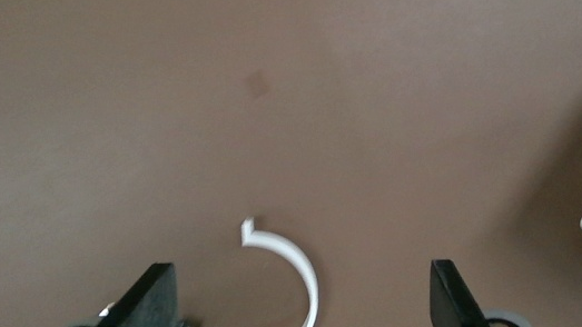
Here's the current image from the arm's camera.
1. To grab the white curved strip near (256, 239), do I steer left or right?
From what I can see, left.
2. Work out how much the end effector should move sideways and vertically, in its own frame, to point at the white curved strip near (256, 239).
It's 0.082 metres to the left and 0.127 metres down in the gripper's frame.
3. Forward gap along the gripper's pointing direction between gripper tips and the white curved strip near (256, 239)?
Roughly 0.345 metres ahead of the tips.
